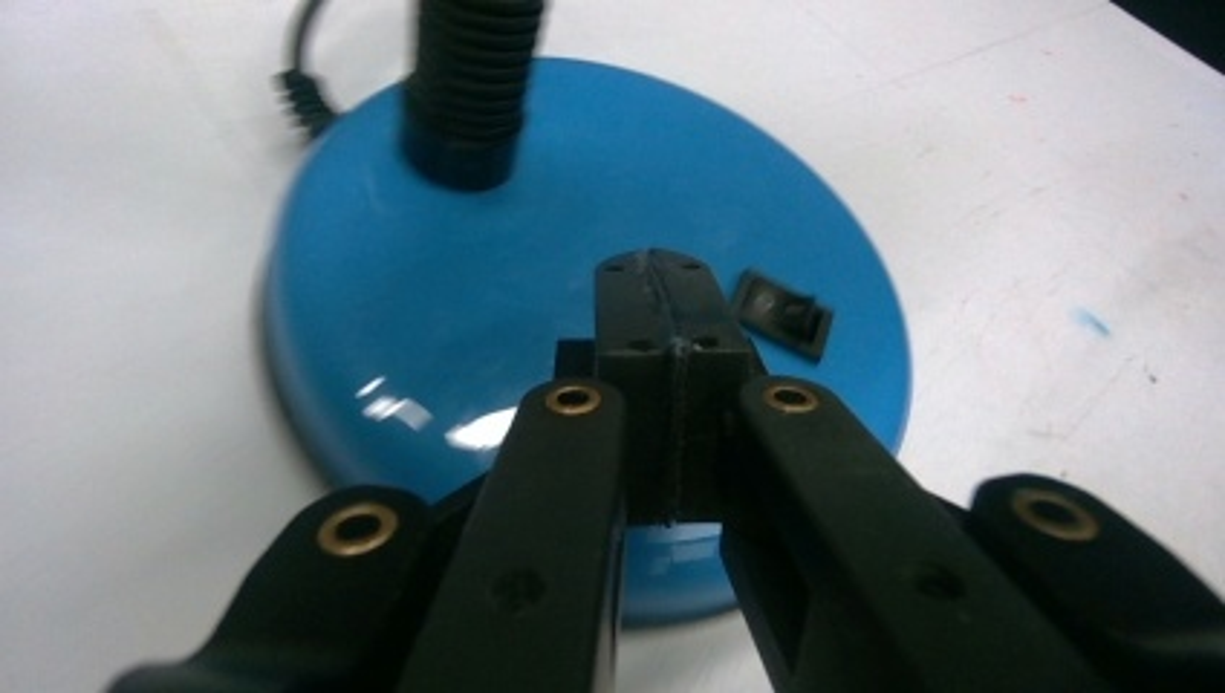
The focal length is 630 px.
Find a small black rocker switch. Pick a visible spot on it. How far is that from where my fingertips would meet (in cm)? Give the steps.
Where the fingertips would meet: at (640, 319), depth ≈ 10.8 cm
Small black rocker switch: at (784, 310), depth ≈ 13.0 cm
Forward = object depth - fingertip depth = 13.0 - 10.8 = 2.2 cm
Right of the fingertips ≈ 3.1 cm
Down from the fingertips ≈ -0.3 cm
Distance = sqrt(forward^2 + right^2 + down^2) = sqrt(2.2^2 + 3.1^2 + (-0.3)^2) = 3.8 cm
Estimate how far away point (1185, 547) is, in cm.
15.9
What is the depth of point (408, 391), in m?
0.101
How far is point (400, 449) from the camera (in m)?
0.098
